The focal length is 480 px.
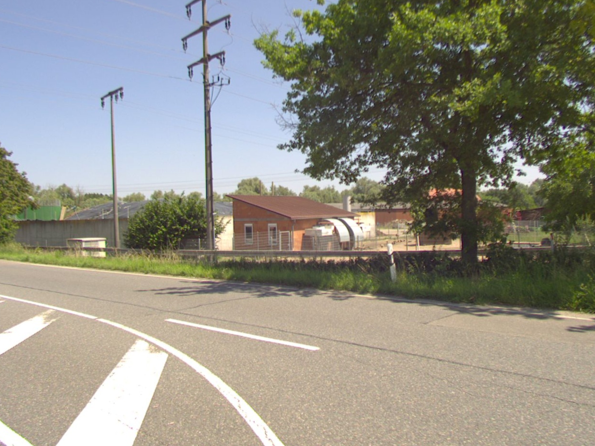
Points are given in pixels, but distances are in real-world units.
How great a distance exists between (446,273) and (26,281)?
39.0ft

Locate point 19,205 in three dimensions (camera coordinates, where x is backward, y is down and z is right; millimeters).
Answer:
(-34754, -1258, -20467)

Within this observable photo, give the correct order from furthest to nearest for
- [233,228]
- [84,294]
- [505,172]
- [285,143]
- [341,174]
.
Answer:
[233,228], [341,174], [505,172], [285,143], [84,294]

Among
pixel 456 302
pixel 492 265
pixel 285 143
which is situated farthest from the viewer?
pixel 285 143

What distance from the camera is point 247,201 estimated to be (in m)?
41.7

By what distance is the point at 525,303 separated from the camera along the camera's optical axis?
27.8 ft

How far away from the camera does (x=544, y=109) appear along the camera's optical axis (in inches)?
511

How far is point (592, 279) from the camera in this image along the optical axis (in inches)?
364

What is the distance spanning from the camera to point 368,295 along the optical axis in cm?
968

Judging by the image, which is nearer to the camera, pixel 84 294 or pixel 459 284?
pixel 459 284

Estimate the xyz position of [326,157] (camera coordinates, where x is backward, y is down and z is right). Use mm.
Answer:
(-16076, -2123, 959)

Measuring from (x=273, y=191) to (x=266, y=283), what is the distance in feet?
122

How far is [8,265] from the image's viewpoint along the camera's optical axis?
20652 mm

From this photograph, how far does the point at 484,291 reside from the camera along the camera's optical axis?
901 centimetres

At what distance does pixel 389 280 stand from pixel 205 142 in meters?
21.1

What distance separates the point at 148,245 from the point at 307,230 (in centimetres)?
1394

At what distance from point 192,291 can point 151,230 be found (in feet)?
69.2

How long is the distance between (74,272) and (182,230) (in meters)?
13.0

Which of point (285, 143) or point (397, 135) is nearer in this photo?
point (397, 135)

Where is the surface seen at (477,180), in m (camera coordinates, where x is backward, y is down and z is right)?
(-15.33, -1.30, 5.71)

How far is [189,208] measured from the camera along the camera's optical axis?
30.5 m

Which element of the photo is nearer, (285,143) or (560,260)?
(560,260)

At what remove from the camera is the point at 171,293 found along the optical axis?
1064 cm
